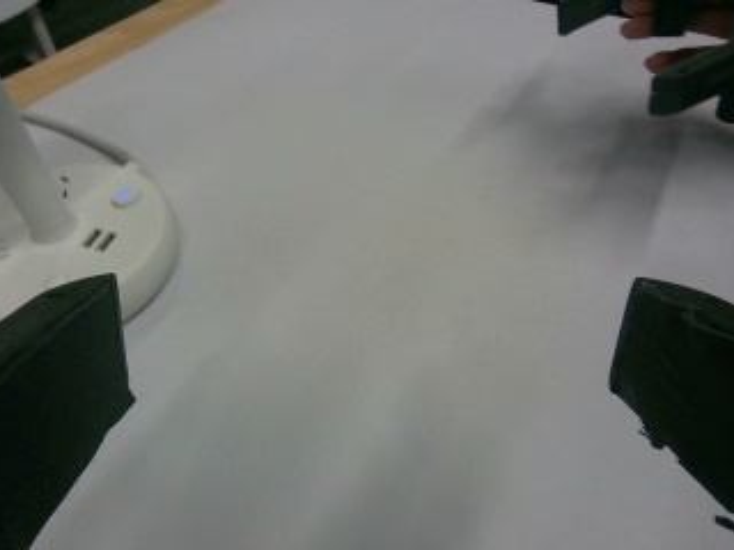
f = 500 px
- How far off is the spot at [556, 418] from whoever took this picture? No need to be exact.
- 230 millimetres.
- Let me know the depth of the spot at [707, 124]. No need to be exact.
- 389 millimetres.
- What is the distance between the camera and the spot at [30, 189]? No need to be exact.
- 218 millimetres.
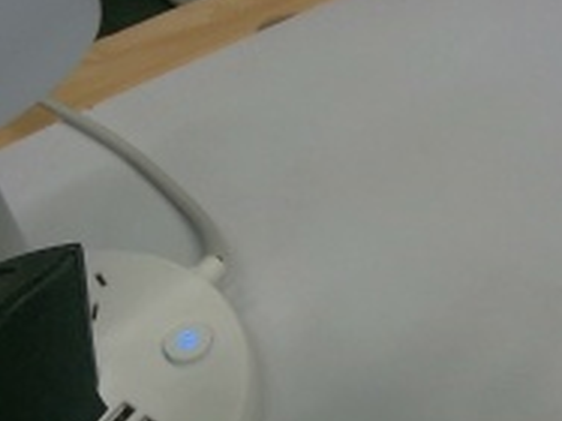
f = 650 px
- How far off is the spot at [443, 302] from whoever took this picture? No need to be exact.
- 250 millimetres.
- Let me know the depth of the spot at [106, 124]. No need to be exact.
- 352 millimetres.
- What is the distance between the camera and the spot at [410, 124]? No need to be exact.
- 333 millimetres.
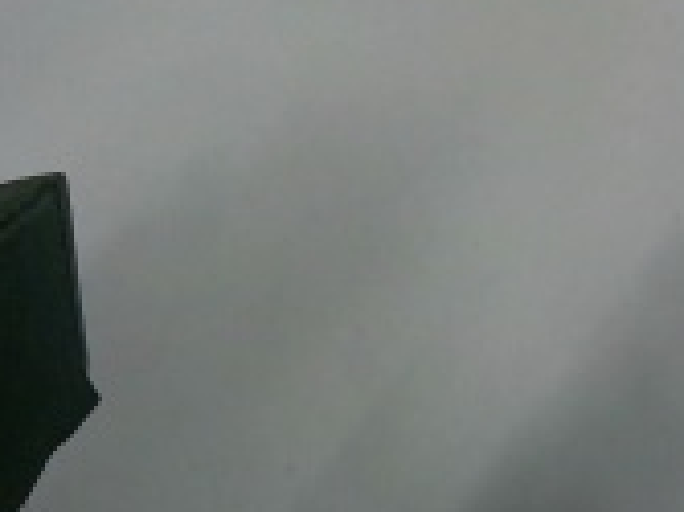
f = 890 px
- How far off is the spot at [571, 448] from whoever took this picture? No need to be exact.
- 146 millimetres.
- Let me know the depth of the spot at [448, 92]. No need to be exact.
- 175 millimetres.
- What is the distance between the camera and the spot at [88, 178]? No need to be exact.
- 167 millimetres.
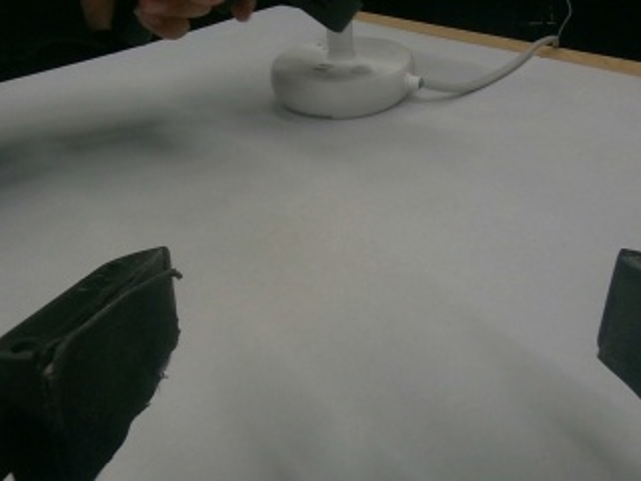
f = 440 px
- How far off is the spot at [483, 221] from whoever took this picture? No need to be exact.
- 229 millimetres.
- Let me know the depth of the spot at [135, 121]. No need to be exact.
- 363 millimetres.
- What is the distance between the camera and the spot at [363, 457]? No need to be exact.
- 144 millimetres.
